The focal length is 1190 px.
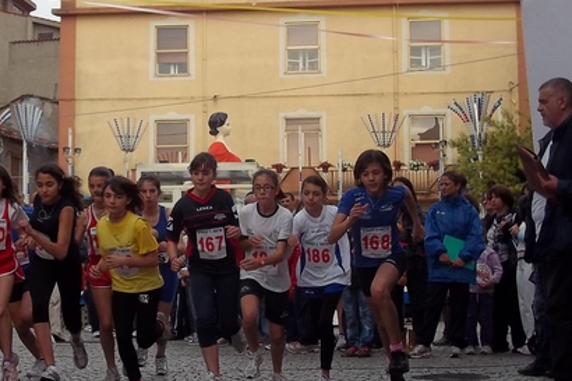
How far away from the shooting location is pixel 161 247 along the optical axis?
10327 mm

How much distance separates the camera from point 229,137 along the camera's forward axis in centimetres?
4021

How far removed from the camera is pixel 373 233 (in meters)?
9.04

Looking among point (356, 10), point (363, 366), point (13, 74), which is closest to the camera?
point (363, 366)

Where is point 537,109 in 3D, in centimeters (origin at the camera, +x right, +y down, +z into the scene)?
(169, -55, 817)

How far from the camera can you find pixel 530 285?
11.4m

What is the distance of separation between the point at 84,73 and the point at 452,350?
29.3 m

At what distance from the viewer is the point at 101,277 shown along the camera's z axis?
9907 millimetres

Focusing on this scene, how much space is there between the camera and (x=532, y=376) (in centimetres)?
1031

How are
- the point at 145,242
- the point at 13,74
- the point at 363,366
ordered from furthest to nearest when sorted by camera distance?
the point at 13,74 > the point at 363,366 > the point at 145,242

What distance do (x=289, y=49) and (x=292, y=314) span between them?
2674cm

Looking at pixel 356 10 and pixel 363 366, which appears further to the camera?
pixel 356 10

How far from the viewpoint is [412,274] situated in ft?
44.9

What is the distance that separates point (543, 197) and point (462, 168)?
3063 cm

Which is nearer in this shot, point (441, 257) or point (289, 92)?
point (441, 257)

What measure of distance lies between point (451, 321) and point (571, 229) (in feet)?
19.1

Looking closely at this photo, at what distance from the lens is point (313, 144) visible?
1588 inches

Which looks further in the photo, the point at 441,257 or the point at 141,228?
the point at 441,257

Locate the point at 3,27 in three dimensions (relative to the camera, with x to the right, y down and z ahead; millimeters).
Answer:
(-11782, -6822, 48759)

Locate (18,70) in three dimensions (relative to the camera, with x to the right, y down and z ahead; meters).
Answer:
(-10.89, -4.90, 47.73)

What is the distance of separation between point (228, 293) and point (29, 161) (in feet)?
124

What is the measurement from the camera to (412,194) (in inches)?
372

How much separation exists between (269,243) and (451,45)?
31900 millimetres
